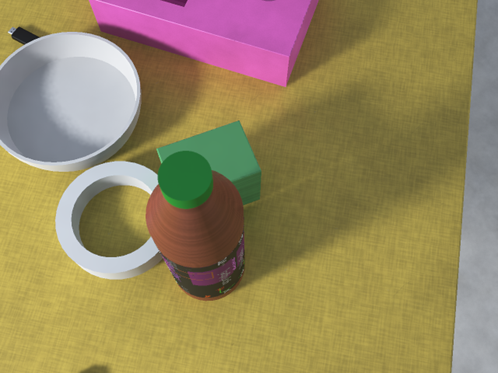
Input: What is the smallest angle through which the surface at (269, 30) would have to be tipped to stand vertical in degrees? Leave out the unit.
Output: 90
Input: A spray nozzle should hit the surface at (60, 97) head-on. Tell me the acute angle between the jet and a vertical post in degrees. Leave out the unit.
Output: 0
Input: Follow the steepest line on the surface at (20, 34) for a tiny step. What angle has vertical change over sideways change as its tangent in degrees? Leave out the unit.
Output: 1
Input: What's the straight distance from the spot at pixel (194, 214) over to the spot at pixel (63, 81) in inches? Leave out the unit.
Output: 12
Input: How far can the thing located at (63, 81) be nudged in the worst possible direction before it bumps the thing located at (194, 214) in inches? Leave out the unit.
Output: 4
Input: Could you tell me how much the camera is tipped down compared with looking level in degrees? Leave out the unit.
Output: 68
